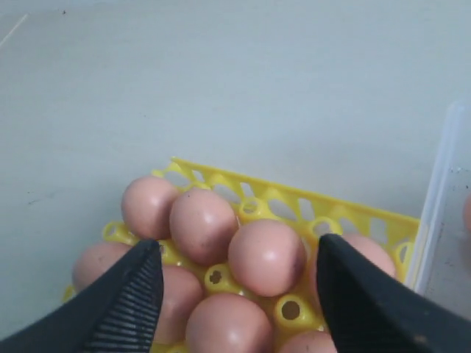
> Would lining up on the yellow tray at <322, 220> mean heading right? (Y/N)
Y
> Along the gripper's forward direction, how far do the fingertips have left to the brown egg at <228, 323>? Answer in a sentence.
It's 3.9 cm.
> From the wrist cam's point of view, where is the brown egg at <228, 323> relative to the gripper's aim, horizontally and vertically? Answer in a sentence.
Move 0.4 cm to the left and 6.3 cm down.
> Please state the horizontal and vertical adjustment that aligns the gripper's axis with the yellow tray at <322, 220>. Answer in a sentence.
Aligning the claw with the yellow tray at <322, 220> in the end effector's frame takes 5.1 cm to the right and 3.3 cm down.
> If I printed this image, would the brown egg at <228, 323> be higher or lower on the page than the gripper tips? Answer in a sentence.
In the image, the brown egg at <228, 323> appears lower than the gripper tips.
